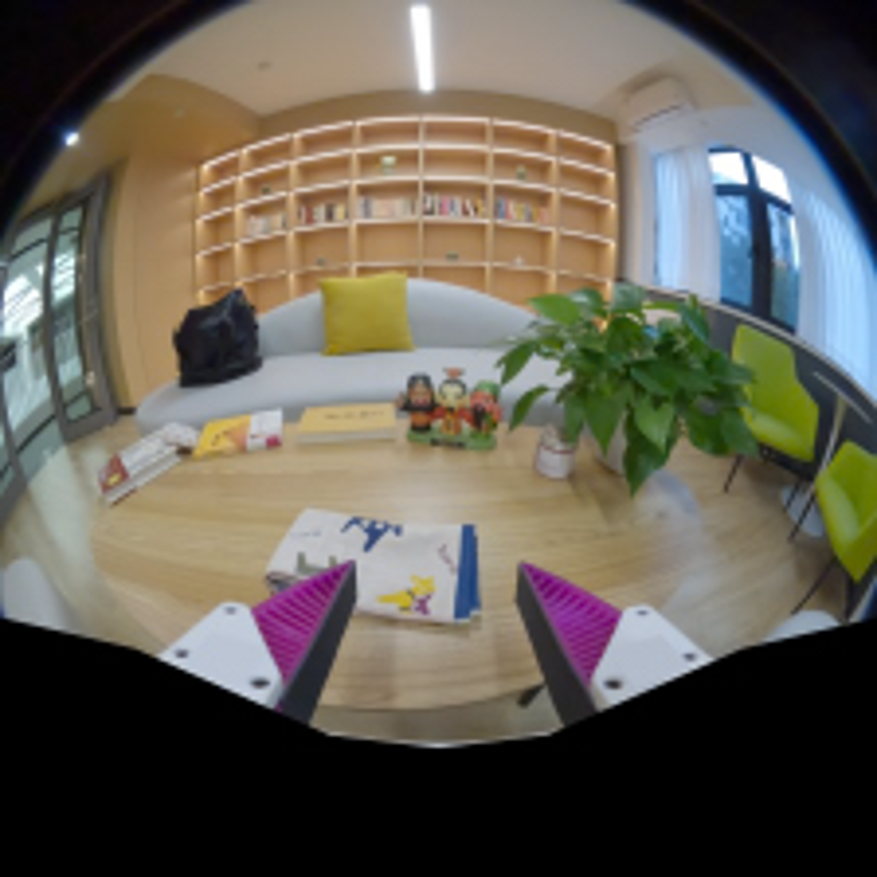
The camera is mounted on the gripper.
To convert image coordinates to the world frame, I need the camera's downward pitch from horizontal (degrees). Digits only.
29
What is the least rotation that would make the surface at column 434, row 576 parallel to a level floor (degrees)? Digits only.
1
